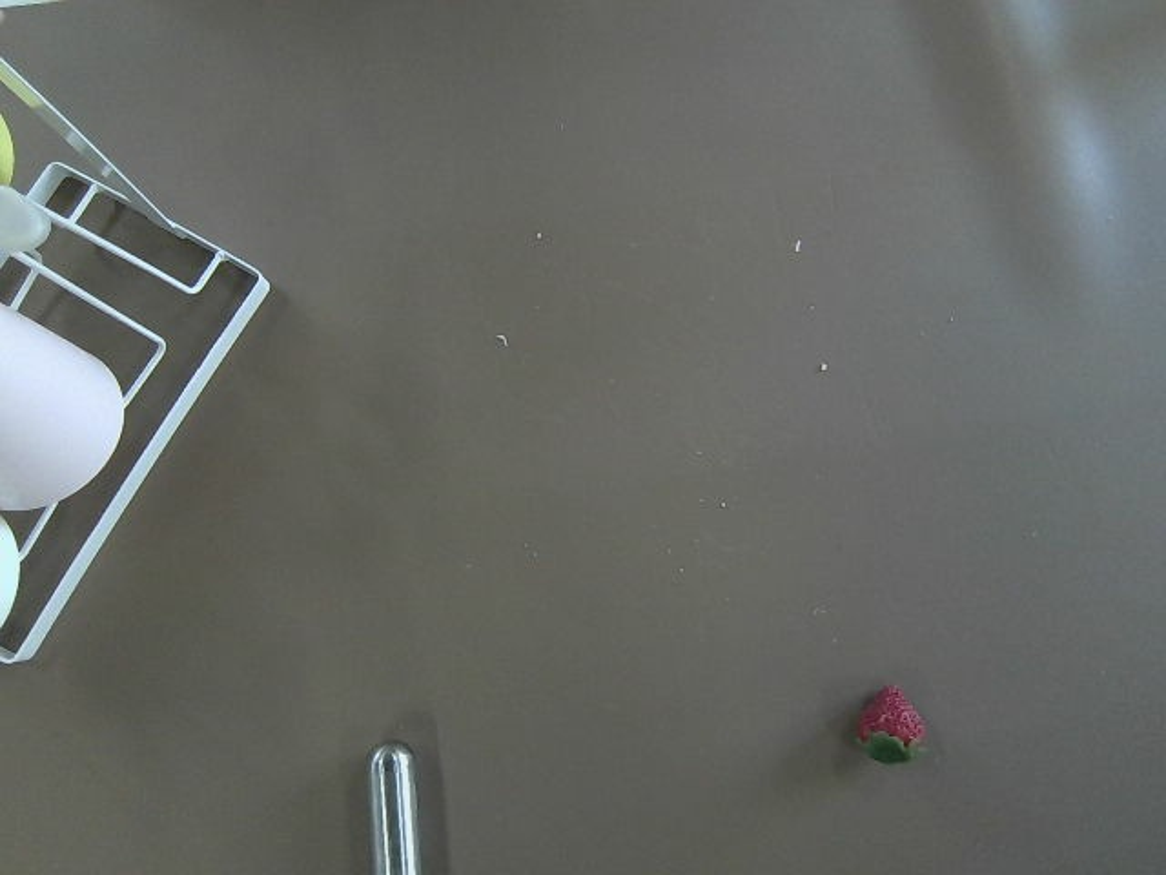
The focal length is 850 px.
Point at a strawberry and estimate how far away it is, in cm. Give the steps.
Position in the image: (893, 730)
Endpoints: (863, 747), (915, 710)
Size in pixels = sqrt((915 - 863)**2 + (747 - 710)**2) = 64 px
Physical size ~ 3.2 cm
Distance from the camera = focal length * physical size / size in pixels = 850 * 3.2 / 64 = 42.5 cm
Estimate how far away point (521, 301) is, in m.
0.46
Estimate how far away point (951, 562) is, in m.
0.46
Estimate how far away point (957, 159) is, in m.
0.50
